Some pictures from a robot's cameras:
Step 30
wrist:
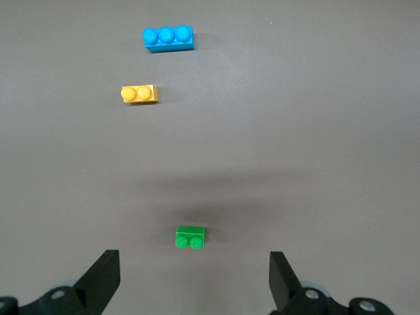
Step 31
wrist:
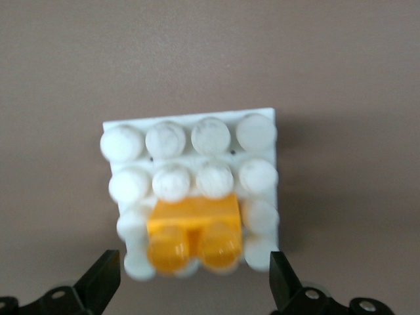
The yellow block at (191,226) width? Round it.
6 centimetres.
